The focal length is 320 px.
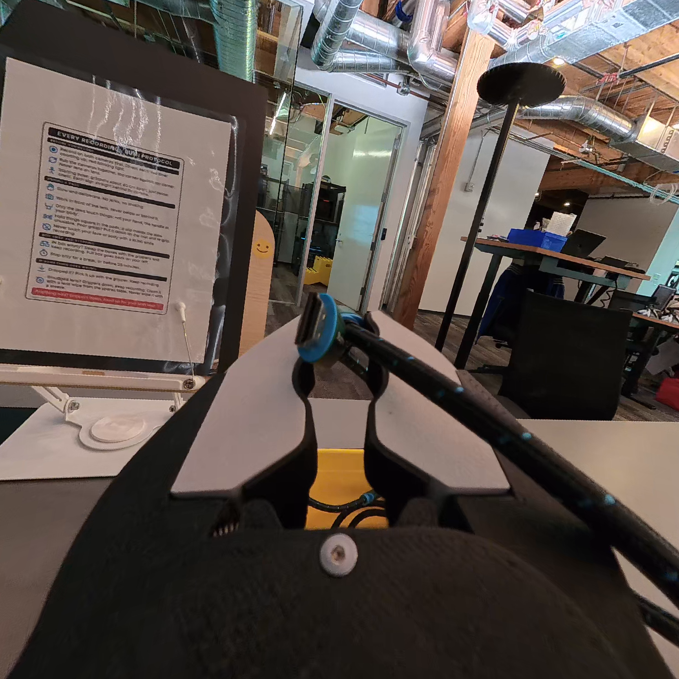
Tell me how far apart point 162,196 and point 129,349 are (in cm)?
17.3

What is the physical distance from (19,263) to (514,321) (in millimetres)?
3045

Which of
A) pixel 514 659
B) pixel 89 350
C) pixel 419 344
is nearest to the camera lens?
pixel 514 659

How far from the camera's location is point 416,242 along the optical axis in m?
2.939

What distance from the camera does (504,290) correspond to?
273.0 centimetres

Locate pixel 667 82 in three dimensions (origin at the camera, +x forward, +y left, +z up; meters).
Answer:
(3.010, -3.252, 2.552)

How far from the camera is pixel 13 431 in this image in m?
0.421

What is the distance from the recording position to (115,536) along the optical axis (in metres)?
0.058

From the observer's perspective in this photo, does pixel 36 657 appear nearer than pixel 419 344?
Yes

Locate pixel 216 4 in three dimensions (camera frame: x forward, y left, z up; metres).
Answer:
(2.969, 1.156, 3.202)

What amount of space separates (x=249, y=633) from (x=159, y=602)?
0.046 ft

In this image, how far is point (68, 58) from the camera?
1.186 ft

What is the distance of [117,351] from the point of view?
345 mm

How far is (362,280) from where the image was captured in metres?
4.452

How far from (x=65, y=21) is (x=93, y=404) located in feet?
1.624

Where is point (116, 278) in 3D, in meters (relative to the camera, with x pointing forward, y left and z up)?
(0.346, 0.240, 0.068)

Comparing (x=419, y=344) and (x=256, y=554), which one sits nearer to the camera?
(x=256, y=554)

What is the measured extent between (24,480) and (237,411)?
45.0 centimetres

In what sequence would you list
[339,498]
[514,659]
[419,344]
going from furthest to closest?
1. [339,498]
2. [419,344]
3. [514,659]

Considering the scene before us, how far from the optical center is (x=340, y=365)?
2639mm

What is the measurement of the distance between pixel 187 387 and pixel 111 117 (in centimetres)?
29.7

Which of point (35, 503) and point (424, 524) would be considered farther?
point (35, 503)

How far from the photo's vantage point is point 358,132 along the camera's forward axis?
171.76 inches
